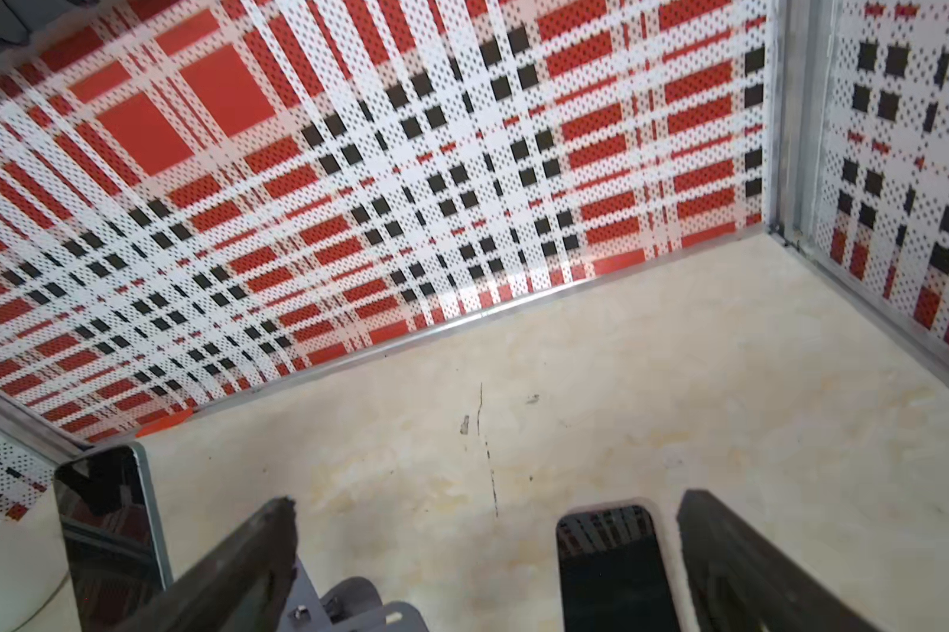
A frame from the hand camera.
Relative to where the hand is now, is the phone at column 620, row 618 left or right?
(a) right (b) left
a
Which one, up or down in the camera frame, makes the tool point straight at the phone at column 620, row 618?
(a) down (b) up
a
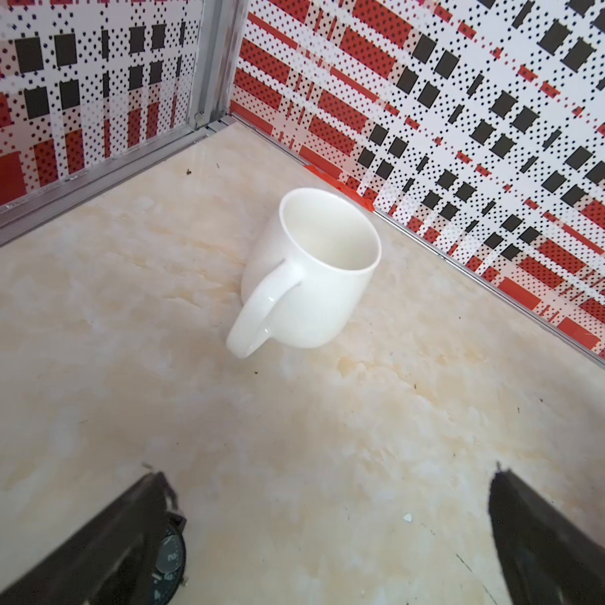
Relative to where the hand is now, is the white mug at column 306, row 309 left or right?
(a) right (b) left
b
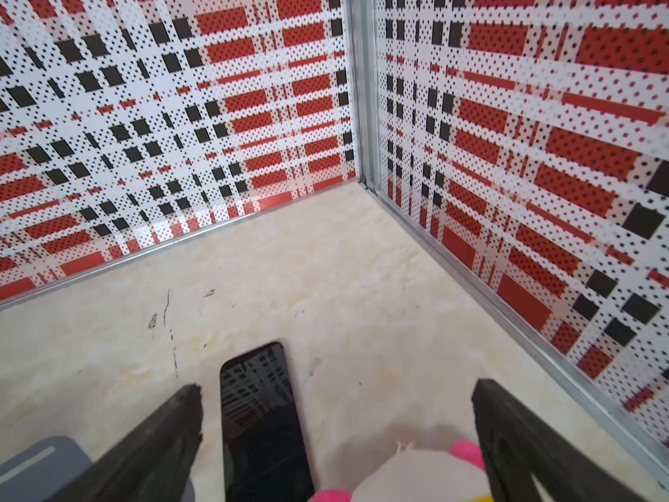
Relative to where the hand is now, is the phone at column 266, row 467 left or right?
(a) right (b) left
b
